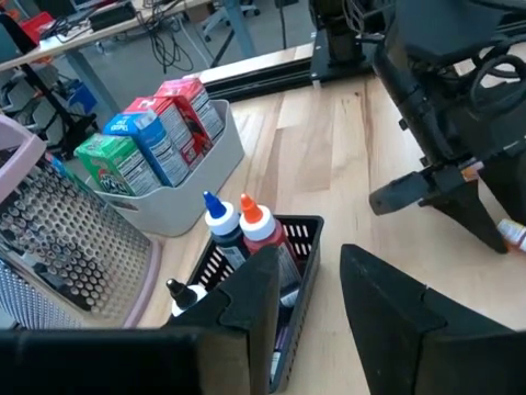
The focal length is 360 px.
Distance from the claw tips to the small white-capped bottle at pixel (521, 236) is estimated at 26.9 cm.
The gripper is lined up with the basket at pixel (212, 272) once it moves 7.7 cm to the left and 13.0 cm down.
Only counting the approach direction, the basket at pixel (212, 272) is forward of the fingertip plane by 20.8 cm.
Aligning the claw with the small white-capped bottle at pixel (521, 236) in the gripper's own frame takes 19.3 cm to the right and 7.4 cm down.
